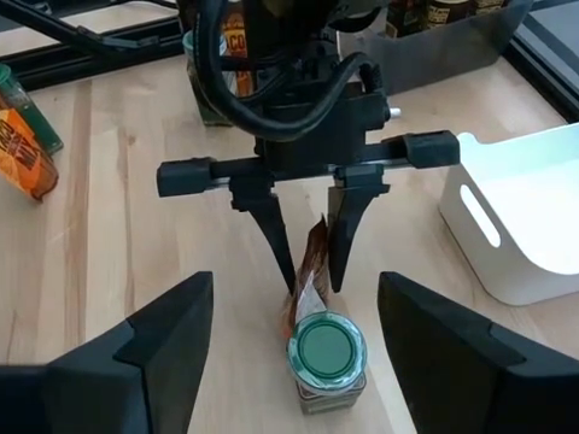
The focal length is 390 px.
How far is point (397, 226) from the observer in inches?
15.29

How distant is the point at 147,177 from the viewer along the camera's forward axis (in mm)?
438

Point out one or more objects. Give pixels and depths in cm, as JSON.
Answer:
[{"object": "jar", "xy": [327, 355], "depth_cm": 22.1}]

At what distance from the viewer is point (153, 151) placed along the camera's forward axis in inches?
18.11

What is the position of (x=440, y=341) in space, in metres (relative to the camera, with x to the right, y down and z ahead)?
(0.029, 0.024, 0.077)

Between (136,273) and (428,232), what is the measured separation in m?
0.284

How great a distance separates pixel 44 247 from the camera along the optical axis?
39.2 cm

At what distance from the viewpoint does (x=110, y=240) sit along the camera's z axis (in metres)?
0.393

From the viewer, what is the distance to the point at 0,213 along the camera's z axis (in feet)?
1.377

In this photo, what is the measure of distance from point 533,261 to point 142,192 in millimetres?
366

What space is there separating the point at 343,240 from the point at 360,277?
0.116 m

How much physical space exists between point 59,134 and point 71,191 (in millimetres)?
106

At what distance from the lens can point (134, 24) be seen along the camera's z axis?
0.610 m

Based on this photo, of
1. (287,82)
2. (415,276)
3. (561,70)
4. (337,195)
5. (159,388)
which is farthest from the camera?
(561,70)

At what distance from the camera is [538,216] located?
0.383 metres

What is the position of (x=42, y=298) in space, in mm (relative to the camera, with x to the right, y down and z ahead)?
(-240, 79, 360)

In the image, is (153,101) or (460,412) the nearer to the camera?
(460,412)

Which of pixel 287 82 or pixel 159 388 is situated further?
pixel 287 82
